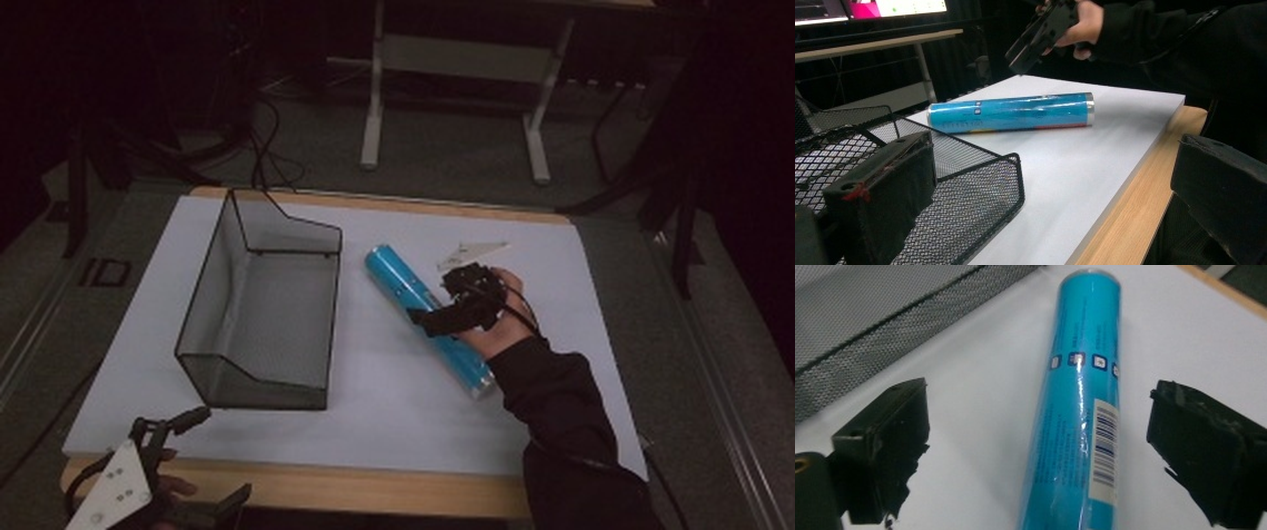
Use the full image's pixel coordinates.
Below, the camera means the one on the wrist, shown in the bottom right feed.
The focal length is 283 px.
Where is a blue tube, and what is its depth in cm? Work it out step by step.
Pixel: (1083, 415)
Endpoints: (1040, 403), (1117, 406)
Span in pixels = √((1117 - 1040)² + (406 - 403)²) = 77 px
Real span ≈ 5.1 cm
Distance from the camera = focal length · real span / span in pixels = 283 · 5.1 / 77 = 18.7 cm
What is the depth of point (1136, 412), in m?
0.236
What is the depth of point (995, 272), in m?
0.253
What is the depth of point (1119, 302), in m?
0.229
